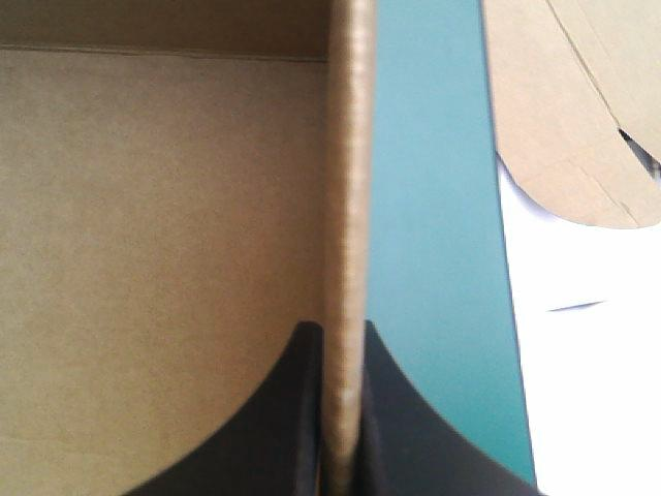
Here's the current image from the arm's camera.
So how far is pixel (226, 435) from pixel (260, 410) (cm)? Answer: approx 0.8 centimetres
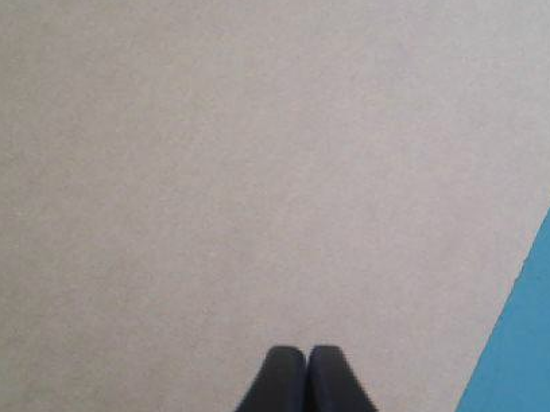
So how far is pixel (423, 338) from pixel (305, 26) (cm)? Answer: approx 14.4 centimetres
